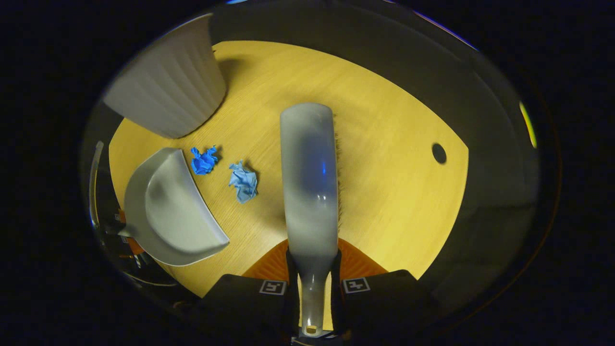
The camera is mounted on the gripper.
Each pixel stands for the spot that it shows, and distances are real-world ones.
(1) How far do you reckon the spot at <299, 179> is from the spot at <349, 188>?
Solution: 13.6 cm
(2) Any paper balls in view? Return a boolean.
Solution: True
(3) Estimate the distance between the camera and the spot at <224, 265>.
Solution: 19.0 cm
